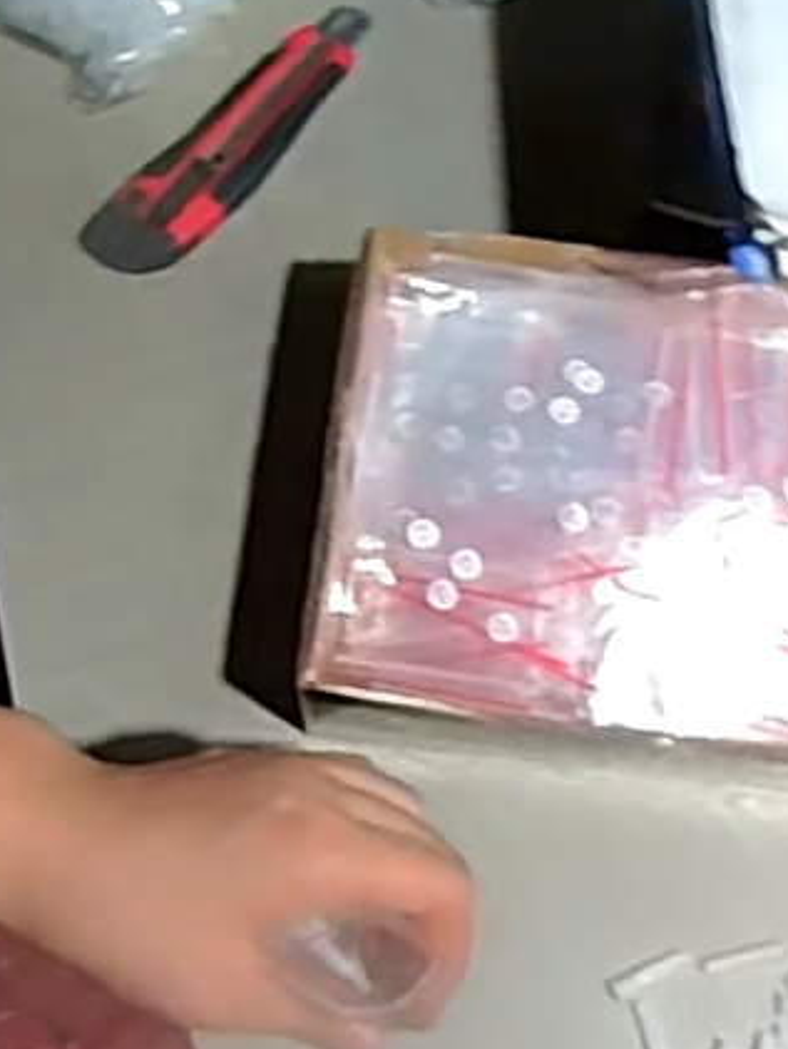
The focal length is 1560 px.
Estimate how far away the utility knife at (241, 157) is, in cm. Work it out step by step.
Edge pixels: (96, 264), (368, 18)
Real size parallel to the image plane ≈ 15.3 cm
Size in pixels = √((368 - 96)² + (264 - 18)²) = 367 px
Depth = focal length · real size / size in pixels = 1560 · 15.3 / 367 = 65.0 cm
